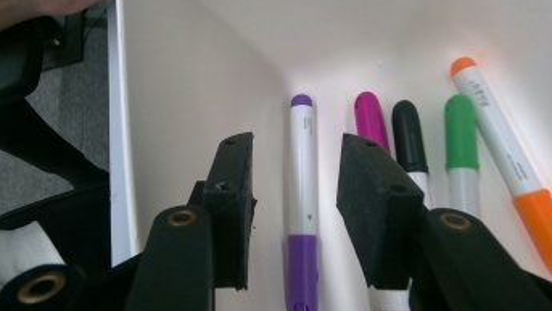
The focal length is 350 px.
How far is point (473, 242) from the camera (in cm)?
6.1
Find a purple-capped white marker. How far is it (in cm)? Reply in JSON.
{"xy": [303, 208], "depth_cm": 20.1}
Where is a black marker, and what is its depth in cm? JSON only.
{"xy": [406, 134], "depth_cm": 20.1}
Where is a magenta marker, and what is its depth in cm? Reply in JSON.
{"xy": [370, 121], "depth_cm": 20.8}
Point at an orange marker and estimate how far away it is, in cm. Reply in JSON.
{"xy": [510, 173], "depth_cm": 18.7}
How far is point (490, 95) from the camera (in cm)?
20.1
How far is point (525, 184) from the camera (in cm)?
18.2
